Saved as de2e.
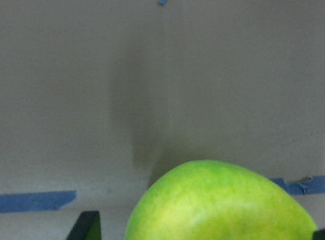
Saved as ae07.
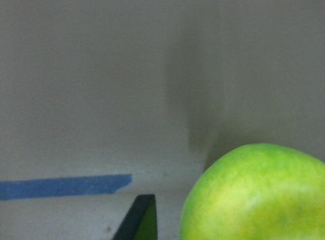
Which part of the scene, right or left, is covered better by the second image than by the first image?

left

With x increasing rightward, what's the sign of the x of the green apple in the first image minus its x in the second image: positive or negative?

negative

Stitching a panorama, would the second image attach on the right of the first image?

no

